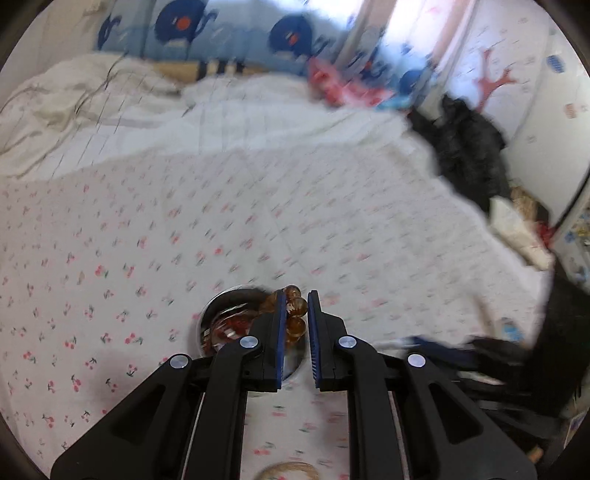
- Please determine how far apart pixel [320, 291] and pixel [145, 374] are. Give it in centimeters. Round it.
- approx 22 cm
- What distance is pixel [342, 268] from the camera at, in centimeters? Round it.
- Roughly 30 cm from the viewpoint.
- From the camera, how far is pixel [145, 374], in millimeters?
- Pixel [145, 374] sits about 149 mm away.
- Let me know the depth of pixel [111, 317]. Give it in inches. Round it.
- 7 in.
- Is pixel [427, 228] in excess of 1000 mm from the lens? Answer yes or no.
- No.
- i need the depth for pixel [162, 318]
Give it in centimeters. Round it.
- About 20 cm from the camera.
